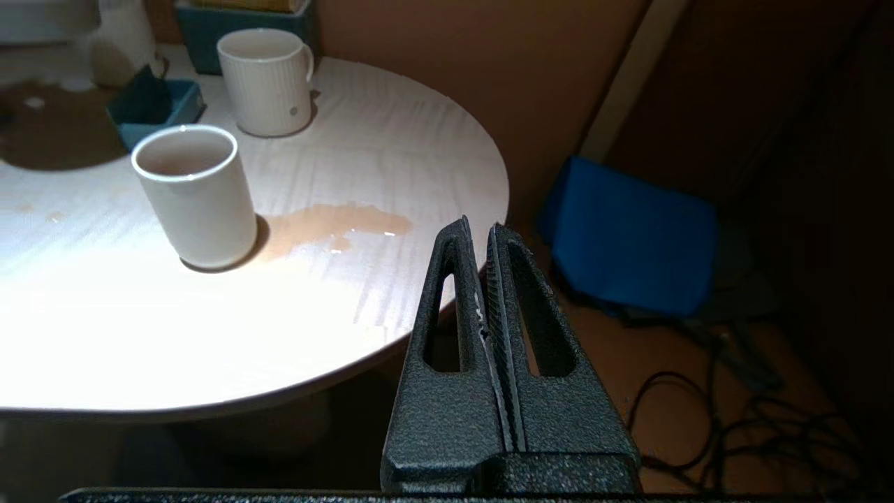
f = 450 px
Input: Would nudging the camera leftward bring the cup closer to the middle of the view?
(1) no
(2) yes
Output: 2
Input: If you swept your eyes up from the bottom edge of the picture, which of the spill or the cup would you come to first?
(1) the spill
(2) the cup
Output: 1
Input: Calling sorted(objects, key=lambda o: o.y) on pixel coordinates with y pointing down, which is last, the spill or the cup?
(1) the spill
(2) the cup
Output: 1
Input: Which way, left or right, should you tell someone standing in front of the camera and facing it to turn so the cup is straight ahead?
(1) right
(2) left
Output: 1
